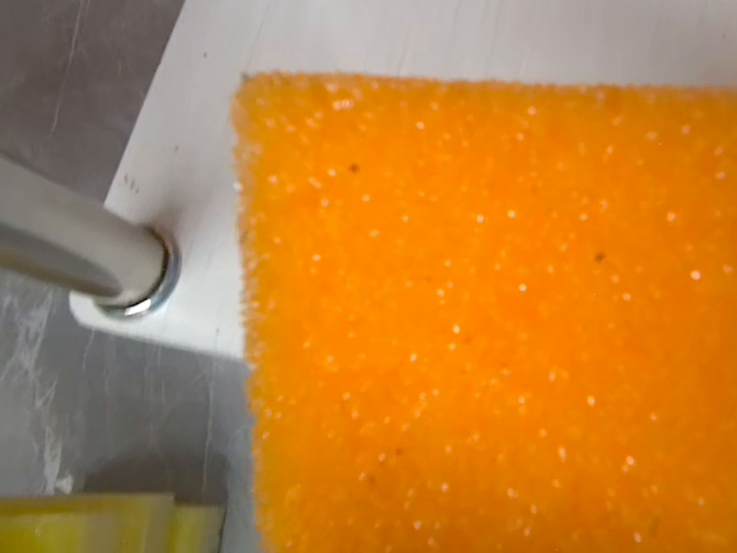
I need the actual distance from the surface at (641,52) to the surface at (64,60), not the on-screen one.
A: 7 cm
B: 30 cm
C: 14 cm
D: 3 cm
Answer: B
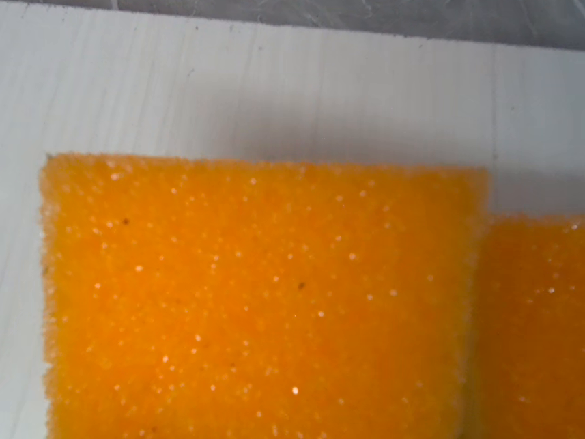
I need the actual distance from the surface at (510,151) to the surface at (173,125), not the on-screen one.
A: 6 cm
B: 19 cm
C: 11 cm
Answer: C
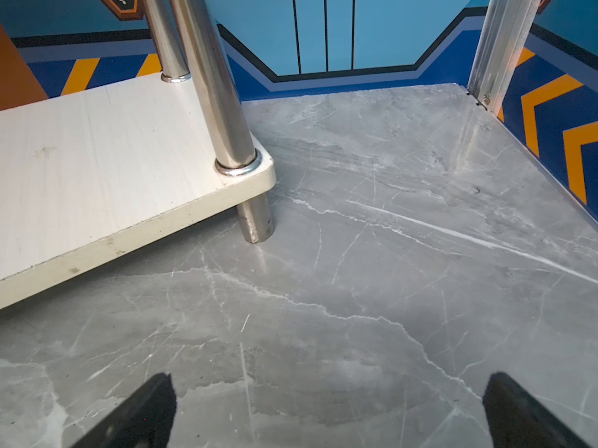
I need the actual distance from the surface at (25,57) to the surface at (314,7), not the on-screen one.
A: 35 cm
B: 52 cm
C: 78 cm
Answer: A
